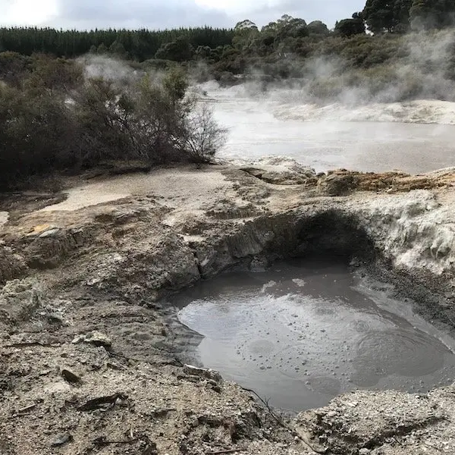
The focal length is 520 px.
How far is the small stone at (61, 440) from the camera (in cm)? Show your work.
Edge pixels: (50, 445), (71, 435)
Actual size ≈ 19.3 cm
Size in the image = √((71 − 50)² + (445 − 435)²) = 23 px
Depth = focal length × actual size / size in the image = 520 × 19.3 / 23 = 436.3 cm
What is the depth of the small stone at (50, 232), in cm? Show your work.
Edge pixels: (37, 237), (60, 229)
Actual size ≈ 38.8 cm
Size in the image = √((60 − 37)² + (237 − 229)²) = 24 px
Depth = focal length × actual size / size in the image = 520 × 38.8 / 24 = 840.7 cm
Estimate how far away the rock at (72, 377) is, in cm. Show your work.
Edge pixels: (61, 371), (80, 381)
Actual size ≈ 21.8 cm
Size in the image = √((80 − 61)² + (381 − 371)²) = 21 px
Depth = focal length × actual size / size in the image = 520 × 21.8 / 21 = 539.8 cm
